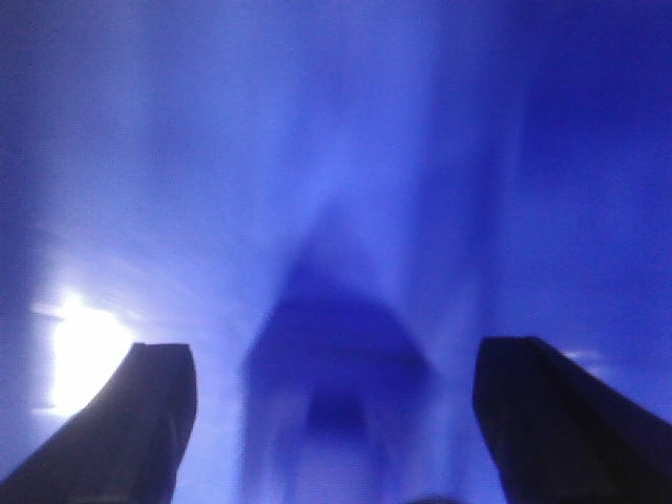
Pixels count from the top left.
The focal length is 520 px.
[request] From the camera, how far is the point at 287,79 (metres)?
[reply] 0.193 metres.
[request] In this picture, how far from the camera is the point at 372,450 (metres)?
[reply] 0.199 metres.
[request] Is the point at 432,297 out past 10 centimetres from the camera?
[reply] Yep.
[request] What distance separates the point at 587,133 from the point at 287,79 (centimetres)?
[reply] 11.7 centimetres.
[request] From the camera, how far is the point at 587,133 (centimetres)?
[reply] 20.1 centimetres.
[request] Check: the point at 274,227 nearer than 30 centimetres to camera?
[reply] Yep.
